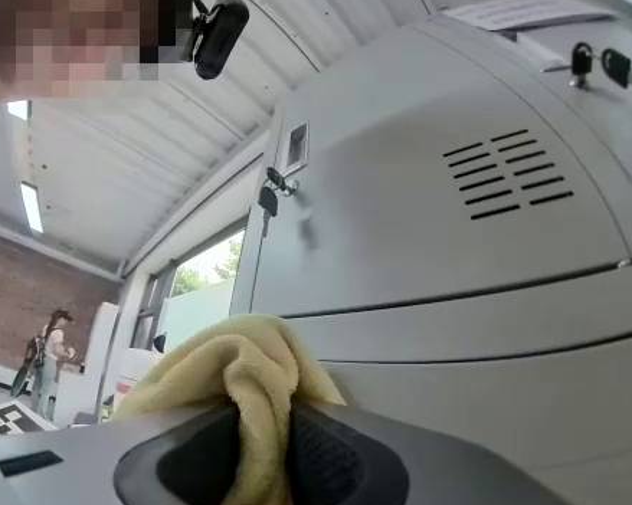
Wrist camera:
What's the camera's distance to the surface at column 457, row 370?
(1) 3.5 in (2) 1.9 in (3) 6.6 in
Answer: (1) 3.5 in
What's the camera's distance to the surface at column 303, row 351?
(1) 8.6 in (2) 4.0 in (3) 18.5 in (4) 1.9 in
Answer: (2) 4.0 in
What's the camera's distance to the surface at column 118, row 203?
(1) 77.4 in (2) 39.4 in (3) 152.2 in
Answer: (1) 77.4 in
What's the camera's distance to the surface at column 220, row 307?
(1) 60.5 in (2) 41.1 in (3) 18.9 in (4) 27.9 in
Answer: (1) 60.5 in
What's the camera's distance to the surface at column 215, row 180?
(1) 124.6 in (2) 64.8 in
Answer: (2) 64.8 in
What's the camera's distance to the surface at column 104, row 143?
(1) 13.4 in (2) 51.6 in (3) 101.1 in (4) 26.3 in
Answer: (2) 51.6 in
